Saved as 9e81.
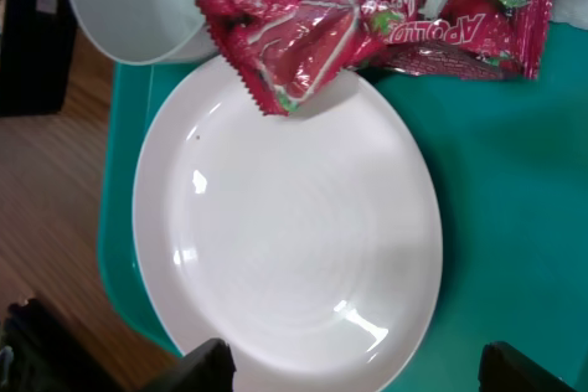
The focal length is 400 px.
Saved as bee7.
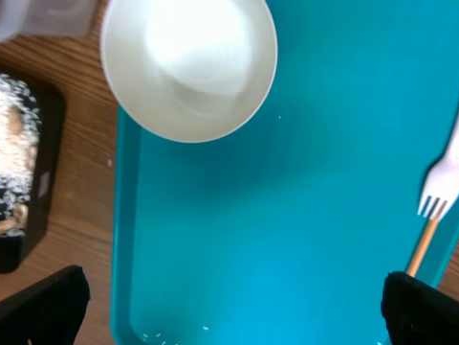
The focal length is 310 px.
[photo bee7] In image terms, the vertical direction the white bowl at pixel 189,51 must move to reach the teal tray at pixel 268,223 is down.
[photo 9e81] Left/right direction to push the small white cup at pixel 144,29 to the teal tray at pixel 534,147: right.
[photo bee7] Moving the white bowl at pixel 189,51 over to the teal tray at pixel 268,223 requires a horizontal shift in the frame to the right.
